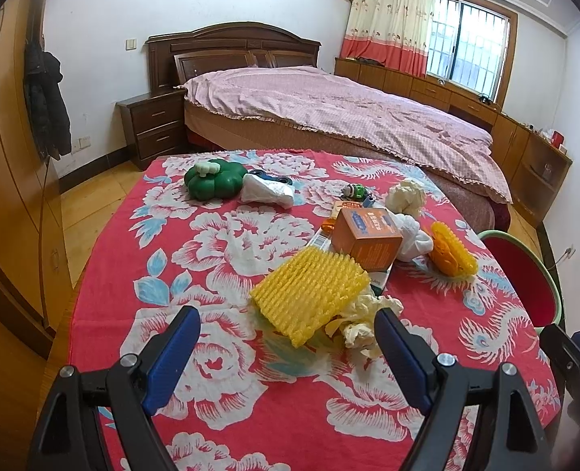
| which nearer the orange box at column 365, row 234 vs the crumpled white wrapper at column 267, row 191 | orange box |
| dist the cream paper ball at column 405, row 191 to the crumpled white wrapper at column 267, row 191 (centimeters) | 17.6 |
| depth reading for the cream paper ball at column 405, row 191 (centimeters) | 28.1 |
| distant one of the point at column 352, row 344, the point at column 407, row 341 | point at column 352, row 344 |
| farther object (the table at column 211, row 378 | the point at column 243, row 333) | point at column 243, row 333 |
